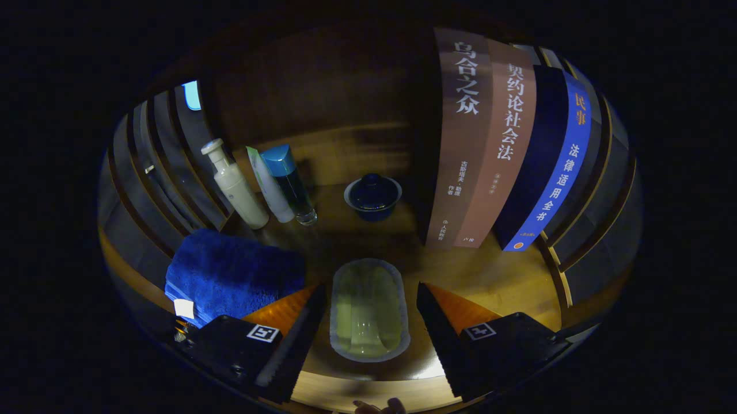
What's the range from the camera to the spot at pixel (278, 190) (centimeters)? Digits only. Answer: 24.0
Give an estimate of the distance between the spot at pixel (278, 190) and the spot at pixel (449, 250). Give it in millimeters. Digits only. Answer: 245
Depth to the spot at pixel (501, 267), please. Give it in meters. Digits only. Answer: 0.182
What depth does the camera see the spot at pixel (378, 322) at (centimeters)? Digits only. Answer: 13.9
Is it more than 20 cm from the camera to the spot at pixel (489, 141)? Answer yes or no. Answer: No
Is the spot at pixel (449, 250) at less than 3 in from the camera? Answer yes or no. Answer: No
